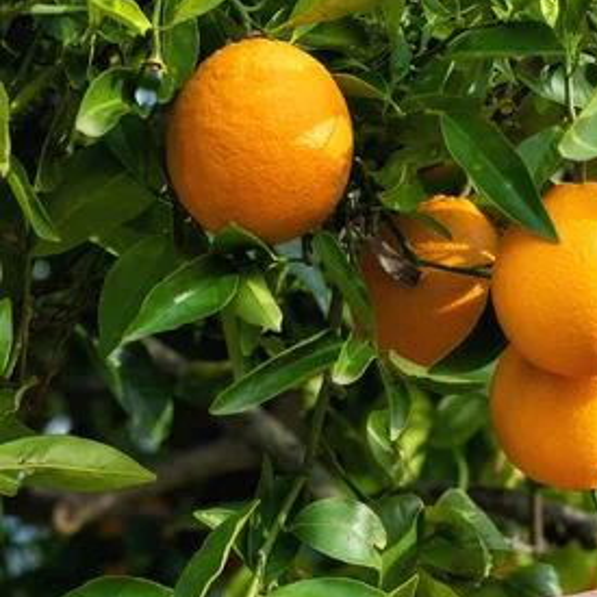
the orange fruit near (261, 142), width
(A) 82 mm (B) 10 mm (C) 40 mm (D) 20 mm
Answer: (A)
